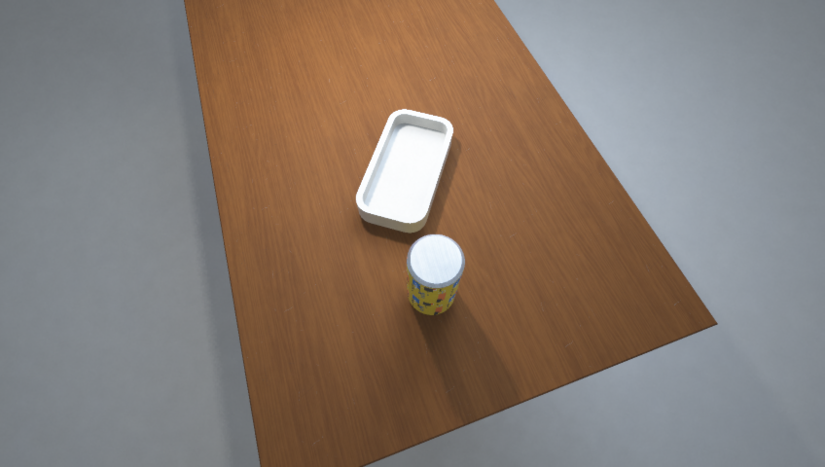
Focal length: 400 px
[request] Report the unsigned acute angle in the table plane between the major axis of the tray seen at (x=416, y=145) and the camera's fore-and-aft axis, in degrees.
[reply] 16°
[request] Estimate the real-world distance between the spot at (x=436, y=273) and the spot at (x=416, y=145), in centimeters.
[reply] 29.1 centimetres
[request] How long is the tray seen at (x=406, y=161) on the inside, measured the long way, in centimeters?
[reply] 18.6 centimetres
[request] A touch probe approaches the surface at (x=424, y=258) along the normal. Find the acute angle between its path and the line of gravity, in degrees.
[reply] 0°
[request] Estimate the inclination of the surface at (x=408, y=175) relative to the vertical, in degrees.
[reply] 90°
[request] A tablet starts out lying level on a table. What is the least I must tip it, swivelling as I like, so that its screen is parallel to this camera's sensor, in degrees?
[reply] 26°
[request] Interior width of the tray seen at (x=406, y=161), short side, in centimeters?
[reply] 9.0 centimetres
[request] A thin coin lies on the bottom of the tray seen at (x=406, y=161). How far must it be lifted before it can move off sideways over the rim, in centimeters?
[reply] 2.3 centimetres
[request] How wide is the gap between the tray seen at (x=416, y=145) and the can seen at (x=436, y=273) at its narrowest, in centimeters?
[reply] 6.4 centimetres
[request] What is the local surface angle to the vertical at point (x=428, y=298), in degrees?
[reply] 0°
